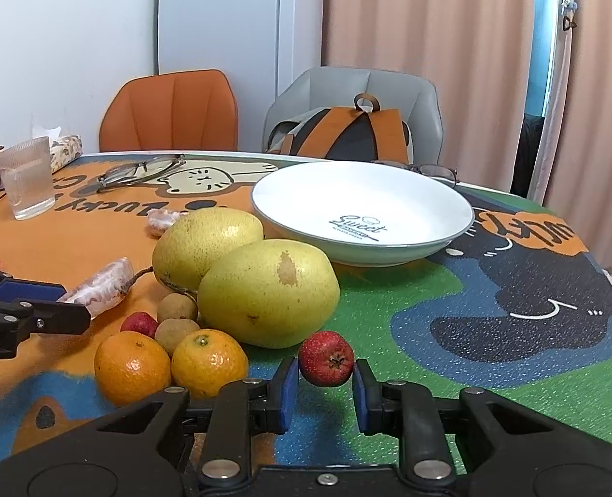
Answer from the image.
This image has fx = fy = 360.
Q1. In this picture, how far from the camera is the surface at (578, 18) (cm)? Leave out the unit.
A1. 93.6

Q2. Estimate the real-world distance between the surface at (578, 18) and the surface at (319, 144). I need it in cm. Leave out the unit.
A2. 132.9

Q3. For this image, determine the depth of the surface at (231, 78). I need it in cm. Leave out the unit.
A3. 111.1

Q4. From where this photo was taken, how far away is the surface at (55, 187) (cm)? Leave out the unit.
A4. 49.2

